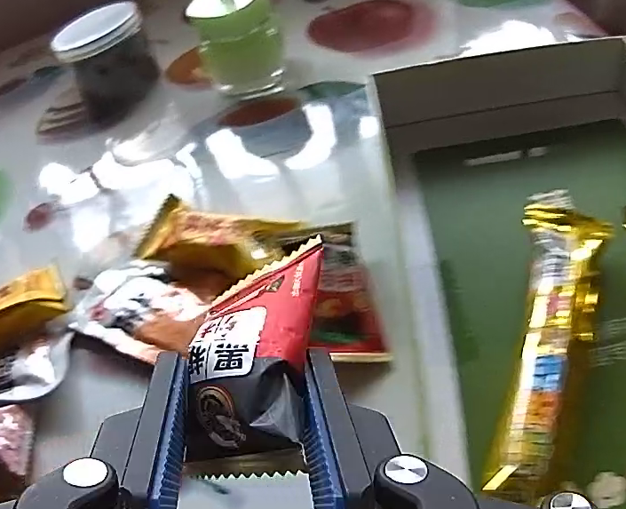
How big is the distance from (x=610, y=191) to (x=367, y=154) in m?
0.126

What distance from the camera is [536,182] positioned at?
0.784 ft

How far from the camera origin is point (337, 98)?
32.1 cm

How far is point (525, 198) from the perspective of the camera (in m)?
0.235

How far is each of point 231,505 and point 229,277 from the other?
10.1cm

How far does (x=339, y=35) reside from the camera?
1.226 feet

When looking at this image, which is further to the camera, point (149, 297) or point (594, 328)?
point (149, 297)

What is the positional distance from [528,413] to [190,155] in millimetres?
239

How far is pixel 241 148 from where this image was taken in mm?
309

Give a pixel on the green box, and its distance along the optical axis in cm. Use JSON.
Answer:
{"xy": [497, 171], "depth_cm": 24.8}

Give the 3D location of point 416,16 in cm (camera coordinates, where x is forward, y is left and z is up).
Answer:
(36.8, -8.0, 17.1)

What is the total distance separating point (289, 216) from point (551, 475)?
6.69 inches

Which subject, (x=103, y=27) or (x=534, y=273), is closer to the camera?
(x=534, y=273)

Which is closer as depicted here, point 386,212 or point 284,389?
point 284,389

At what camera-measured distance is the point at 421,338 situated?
0.668 ft

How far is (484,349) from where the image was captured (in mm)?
195

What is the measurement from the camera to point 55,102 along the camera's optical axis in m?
0.415

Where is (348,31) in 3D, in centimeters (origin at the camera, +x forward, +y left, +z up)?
(37.5, -2.9, 16.1)
